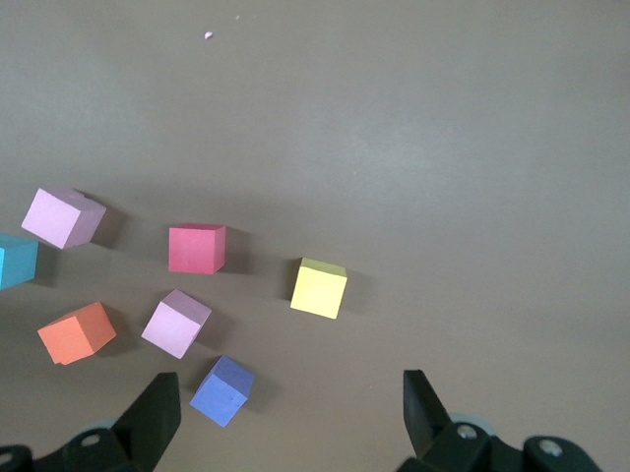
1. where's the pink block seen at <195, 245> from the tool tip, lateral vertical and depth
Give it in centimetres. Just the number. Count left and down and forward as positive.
(+14.4, -1.1, +33.5)
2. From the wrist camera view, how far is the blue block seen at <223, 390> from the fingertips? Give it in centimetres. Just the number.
41.2
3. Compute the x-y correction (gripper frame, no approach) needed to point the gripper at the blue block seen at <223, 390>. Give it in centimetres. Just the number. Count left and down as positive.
(+11.6, +19.5)
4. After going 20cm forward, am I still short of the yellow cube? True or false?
true
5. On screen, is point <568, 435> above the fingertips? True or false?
false
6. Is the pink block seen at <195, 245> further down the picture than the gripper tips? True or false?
false
